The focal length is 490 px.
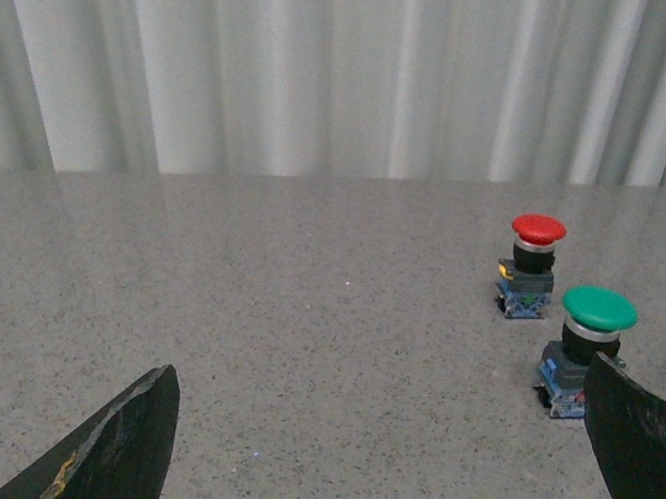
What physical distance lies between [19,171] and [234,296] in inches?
19.25

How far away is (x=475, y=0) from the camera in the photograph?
601 millimetres

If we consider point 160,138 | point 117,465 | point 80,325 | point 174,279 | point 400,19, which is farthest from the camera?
point 160,138

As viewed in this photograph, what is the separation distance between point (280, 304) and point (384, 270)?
108 mm

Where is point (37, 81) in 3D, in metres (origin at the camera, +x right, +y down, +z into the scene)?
(-0.374, -0.212, 0.625)

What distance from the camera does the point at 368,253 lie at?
0.481 metres

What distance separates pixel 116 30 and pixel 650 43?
2.184 feet

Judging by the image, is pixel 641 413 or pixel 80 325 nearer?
pixel 641 413

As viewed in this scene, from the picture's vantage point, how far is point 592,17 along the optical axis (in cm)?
61.3

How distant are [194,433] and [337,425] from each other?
3.21 inches

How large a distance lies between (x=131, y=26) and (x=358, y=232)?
15.09 inches

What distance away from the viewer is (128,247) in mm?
483

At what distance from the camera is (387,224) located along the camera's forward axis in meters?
0.546

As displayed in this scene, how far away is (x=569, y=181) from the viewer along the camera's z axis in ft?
2.269

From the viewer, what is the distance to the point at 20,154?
2.287 ft

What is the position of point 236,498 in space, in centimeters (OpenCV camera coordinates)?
(-4.8, 12.3, 23.6)

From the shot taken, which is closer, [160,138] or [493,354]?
[493,354]

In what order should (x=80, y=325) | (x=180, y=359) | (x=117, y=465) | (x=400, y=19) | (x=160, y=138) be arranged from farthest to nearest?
(x=160, y=138) → (x=400, y=19) → (x=80, y=325) → (x=180, y=359) → (x=117, y=465)

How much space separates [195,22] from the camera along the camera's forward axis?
24.20 inches

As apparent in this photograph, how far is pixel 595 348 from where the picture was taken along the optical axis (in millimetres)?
267

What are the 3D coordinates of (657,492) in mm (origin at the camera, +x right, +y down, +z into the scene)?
(53, 39, 78)

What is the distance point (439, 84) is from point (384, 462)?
0.515m

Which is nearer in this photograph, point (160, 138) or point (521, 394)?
point (521, 394)
